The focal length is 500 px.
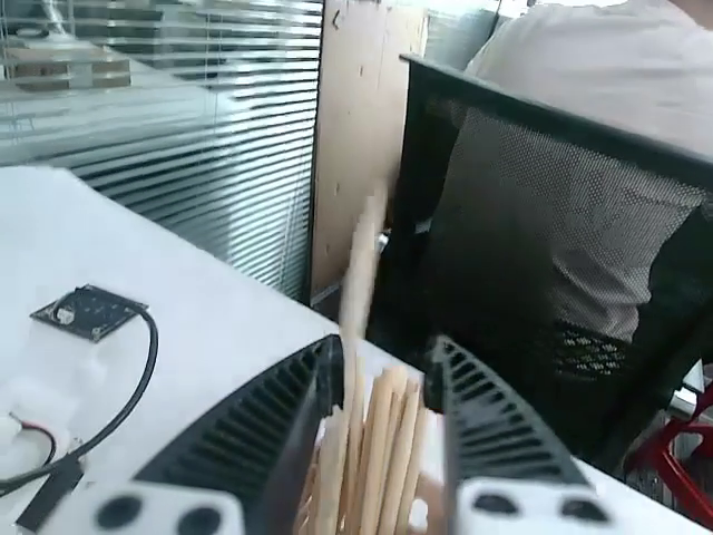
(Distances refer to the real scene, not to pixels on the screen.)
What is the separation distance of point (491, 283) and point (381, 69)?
0.642 metres

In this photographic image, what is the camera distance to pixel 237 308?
51.9 centimetres

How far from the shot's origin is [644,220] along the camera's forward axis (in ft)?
2.007

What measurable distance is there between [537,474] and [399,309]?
82.2 centimetres

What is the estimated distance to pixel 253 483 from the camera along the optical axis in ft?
0.272

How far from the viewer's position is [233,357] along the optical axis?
18.08 inches

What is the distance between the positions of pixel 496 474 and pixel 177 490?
0.051m

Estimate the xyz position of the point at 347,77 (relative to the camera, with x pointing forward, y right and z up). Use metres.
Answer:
(1.081, -0.045, 0.409)

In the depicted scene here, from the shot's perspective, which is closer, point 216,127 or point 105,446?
point 105,446

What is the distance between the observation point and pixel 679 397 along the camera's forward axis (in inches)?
27.09

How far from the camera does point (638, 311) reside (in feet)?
2.247

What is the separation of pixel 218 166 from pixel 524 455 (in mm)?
1019

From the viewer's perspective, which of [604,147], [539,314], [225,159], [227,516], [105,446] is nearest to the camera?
[227,516]

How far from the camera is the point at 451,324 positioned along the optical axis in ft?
2.783

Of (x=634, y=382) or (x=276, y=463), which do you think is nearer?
(x=276, y=463)

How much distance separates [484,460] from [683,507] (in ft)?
4.213

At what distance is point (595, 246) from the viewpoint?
2.159 ft

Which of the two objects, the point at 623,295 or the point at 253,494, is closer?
the point at 253,494

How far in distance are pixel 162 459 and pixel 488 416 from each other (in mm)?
60

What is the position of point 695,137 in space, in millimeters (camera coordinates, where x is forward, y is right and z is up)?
(654, 426, 169)

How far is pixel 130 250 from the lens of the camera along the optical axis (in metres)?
0.564

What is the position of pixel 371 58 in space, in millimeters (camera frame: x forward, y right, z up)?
(1127, 8, 468)

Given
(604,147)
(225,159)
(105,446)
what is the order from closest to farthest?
(105,446), (604,147), (225,159)
